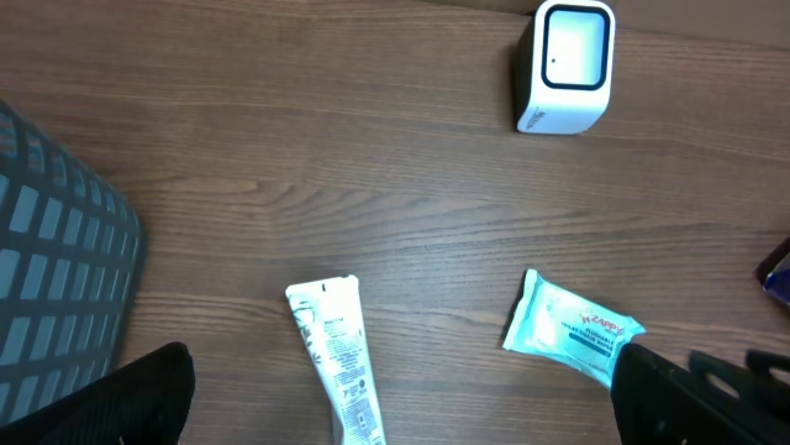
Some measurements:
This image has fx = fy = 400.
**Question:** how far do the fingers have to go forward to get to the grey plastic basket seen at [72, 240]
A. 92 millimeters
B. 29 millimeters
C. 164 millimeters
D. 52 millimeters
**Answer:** C

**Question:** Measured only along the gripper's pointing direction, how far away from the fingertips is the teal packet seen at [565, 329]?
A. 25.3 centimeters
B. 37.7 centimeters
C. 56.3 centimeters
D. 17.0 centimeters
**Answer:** A

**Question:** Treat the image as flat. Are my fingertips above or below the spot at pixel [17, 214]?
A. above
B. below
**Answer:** B

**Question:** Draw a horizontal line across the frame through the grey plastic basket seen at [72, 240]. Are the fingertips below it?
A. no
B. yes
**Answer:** B

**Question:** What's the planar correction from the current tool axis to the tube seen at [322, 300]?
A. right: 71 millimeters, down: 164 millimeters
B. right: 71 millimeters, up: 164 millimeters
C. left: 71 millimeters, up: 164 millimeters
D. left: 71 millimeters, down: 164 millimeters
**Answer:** D

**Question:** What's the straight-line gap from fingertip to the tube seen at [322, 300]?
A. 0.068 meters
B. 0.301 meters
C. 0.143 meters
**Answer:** B

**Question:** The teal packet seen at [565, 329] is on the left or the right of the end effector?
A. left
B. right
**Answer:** B

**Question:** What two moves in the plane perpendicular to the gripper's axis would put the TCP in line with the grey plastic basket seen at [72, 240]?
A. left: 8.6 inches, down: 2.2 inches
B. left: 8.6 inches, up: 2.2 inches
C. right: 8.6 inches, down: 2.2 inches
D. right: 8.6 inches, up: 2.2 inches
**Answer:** A

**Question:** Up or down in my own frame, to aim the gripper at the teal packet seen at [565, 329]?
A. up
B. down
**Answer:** B

